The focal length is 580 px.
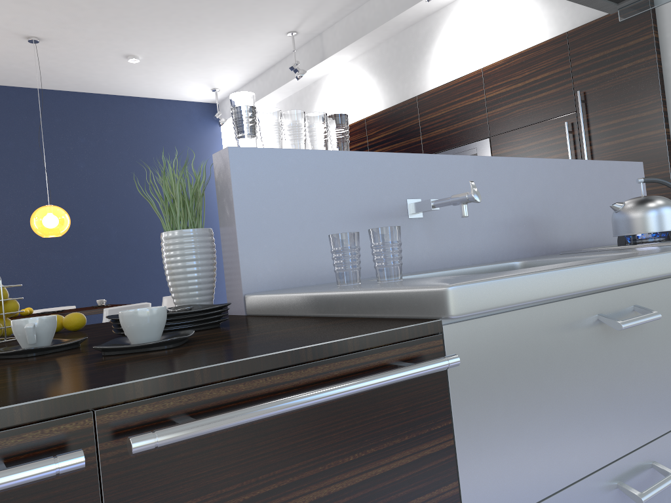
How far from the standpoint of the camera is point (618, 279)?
48.3 inches

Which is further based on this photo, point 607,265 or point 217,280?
point 217,280

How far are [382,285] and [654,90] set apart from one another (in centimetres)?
354

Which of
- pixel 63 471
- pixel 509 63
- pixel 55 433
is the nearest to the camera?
pixel 63 471

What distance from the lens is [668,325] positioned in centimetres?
139

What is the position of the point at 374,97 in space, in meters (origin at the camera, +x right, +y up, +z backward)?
(0.42, 1.64, -6.19)

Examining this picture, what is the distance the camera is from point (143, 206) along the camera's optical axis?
25.6 feet

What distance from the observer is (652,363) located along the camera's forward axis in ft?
4.37

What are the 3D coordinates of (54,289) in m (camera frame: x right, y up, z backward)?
(-3.42, -0.47, -7.08)

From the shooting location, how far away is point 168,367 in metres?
0.73

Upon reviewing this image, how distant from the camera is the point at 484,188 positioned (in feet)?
6.94

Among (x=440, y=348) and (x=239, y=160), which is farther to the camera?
(x=239, y=160)

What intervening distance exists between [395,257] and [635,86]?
349 cm

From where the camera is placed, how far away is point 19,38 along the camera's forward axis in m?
5.72

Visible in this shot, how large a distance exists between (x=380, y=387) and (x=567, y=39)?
426 centimetres

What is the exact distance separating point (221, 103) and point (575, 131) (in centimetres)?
555

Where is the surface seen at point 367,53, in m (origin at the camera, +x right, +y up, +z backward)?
(0.34, 2.13, -6.24)

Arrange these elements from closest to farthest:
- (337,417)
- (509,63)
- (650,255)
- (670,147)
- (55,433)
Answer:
(55,433)
(337,417)
(650,255)
(670,147)
(509,63)

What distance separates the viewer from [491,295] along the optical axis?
99cm

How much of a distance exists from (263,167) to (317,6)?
465cm

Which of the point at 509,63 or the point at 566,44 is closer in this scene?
the point at 566,44

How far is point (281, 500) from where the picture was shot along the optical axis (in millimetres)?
754

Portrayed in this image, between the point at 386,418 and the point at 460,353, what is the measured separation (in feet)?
0.61
